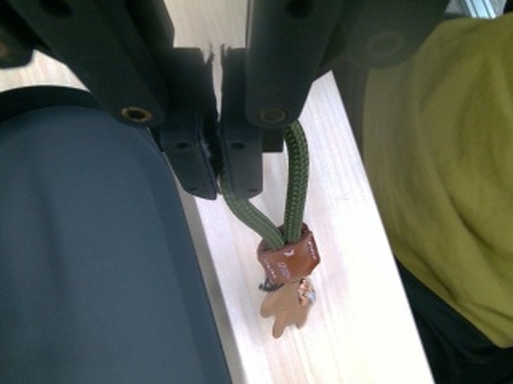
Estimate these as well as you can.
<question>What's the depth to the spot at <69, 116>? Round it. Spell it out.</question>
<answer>Twenty-four centimetres</answer>
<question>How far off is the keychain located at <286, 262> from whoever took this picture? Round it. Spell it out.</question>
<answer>Sixteen centimetres</answer>
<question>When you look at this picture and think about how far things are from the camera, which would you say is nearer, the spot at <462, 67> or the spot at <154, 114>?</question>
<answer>The spot at <154, 114></answer>
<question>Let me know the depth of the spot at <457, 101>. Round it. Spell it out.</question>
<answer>Thirty-one centimetres</answer>
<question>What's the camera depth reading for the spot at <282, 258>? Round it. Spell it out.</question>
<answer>Sixteen centimetres</answer>
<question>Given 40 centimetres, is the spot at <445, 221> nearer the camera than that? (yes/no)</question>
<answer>Yes</answer>
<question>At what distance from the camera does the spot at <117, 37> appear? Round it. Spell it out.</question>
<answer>Five centimetres</answer>
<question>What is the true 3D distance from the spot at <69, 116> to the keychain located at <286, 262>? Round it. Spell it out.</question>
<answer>Eighteen centimetres</answer>
